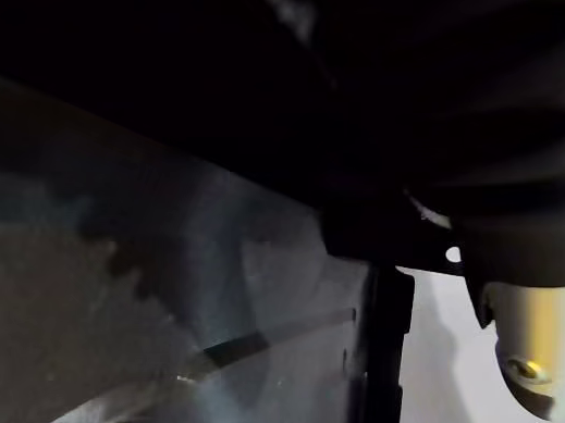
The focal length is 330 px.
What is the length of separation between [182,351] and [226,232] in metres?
0.037

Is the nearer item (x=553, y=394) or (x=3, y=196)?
(x=3, y=196)

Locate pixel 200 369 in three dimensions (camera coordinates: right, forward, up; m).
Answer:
(-0.027, 0.107, -0.053)

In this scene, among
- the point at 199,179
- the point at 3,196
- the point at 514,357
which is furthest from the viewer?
the point at 514,357

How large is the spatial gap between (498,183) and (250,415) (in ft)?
0.460

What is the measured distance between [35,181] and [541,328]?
0.439 feet

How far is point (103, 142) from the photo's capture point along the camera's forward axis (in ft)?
0.238

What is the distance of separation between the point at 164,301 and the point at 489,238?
8.6cm

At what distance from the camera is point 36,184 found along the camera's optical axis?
0.063m

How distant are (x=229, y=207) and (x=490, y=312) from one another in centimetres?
12.1

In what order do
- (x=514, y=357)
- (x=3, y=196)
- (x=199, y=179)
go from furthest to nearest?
(x=514, y=357) → (x=199, y=179) → (x=3, y=196)

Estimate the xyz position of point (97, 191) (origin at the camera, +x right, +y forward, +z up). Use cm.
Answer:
(-4.0, 7.1, 0.4)

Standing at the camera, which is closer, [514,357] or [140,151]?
[140,151]

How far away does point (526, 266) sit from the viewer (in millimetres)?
86

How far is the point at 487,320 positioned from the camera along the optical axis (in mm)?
149

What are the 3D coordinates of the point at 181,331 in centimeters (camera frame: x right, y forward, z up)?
(-2.8, 9.0, -3.3)

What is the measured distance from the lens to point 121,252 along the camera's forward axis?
75mm

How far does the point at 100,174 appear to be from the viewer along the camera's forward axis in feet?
0.236

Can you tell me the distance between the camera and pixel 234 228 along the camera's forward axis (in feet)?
0.338

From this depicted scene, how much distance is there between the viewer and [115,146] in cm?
7.5

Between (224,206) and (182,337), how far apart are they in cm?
3.9

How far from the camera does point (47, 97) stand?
6.5cm

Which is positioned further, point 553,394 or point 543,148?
point 553,394
